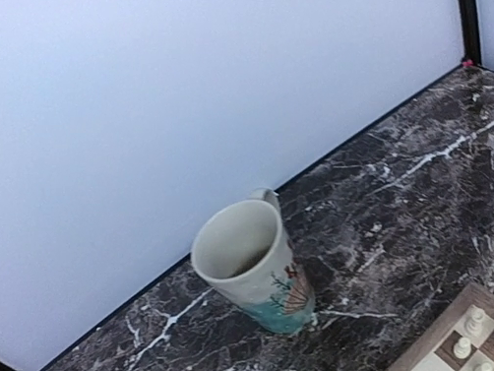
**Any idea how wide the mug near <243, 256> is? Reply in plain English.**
To grasp the mug near <243, 256>, the gripper must open about 8.0 centimetres.

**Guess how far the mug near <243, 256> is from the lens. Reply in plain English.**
Relative to the camera, the mug near <243, 256> sits at a depth of 36.7 centimetres.

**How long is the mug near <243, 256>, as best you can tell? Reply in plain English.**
The estimate for the length of the mug near <243, 256> is 14.4 centimetres.

